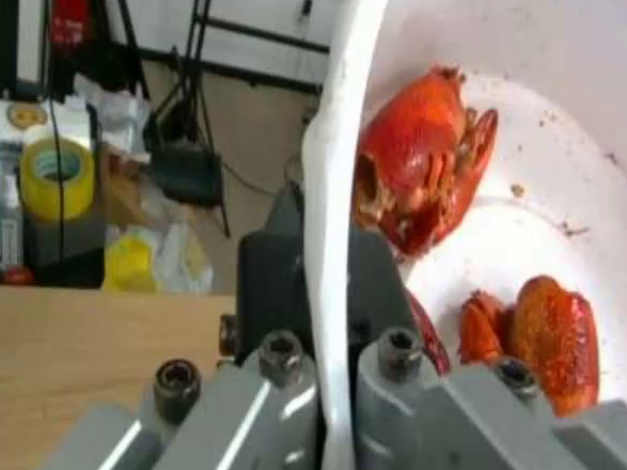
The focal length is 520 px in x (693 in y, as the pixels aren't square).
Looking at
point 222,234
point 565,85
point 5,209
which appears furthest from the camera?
point 222,234

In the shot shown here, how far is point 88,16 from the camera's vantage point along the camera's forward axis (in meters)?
2.29

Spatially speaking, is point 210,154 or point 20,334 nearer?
point 20,334

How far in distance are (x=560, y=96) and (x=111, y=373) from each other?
1.680 feet

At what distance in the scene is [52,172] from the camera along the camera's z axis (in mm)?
918

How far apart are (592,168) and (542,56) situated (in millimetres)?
45

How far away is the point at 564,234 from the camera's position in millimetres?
237

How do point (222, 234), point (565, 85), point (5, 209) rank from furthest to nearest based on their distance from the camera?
point (222, 234)
point (5, 209)
point (565, 85)

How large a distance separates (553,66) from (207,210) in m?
2.03

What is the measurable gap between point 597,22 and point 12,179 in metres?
0.94

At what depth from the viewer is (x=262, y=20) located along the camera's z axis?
2.94 meters

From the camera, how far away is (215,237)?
6.907 feet

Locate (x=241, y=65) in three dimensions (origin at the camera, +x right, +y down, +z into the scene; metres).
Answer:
(-0.425, -0.751, 3.026)

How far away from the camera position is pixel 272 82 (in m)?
3.14

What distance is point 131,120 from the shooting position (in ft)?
6.07

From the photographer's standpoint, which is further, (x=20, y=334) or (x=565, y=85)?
(x=20, y=334)

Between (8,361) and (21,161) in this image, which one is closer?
(8,361)

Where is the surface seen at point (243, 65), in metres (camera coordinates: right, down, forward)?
(-0.420, -0.751, 3.030)

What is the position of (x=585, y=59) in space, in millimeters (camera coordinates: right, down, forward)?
(110, -54, 222)

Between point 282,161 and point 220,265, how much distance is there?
79.2 cm

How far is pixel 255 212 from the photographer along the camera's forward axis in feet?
7.68

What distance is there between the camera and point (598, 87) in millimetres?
226

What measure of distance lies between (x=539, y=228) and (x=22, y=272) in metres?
0.86
